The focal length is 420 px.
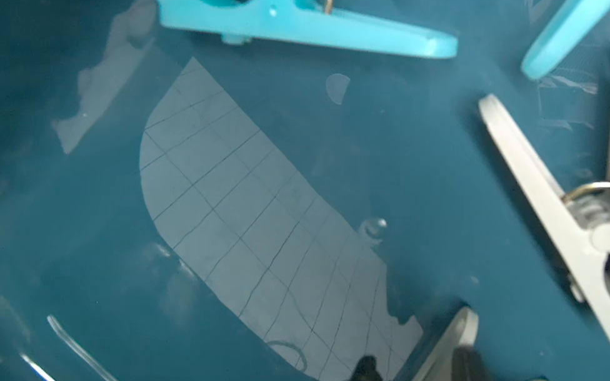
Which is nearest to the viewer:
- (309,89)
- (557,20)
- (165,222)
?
(557,20)

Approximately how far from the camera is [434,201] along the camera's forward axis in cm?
10.0

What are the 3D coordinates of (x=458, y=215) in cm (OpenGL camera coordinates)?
(3.8, -0.6, -10.0)

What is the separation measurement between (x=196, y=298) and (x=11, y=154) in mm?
58

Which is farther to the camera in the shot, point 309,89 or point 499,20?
point 309,89

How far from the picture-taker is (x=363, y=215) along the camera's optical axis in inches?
4.31

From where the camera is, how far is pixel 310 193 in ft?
0.364

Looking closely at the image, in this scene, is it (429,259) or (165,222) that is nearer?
(429,259)

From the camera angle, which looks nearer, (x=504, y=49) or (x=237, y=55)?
(x=504, y=49)

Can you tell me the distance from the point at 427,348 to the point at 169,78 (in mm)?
92

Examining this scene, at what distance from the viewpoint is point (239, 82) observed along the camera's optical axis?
10.0 centimetres

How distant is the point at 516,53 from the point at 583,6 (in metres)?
0.016

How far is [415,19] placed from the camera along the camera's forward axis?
79 mm

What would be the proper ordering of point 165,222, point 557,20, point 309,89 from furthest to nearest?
point 165,222, point 309,89, point 557,20

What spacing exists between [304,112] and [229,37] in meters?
0.022

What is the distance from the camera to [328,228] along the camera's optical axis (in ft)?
0.375

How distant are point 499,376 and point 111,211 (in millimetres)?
113

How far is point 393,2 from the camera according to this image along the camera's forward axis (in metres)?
0.079

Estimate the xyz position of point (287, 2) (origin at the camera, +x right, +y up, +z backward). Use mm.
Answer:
(-3, 33, -79)

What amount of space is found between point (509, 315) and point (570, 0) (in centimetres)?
7.4

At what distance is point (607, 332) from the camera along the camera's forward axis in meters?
0.091

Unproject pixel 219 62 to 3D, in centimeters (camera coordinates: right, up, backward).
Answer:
(-1.8, 2.7, -9.9)

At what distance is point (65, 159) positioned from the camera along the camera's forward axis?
0.126 meters
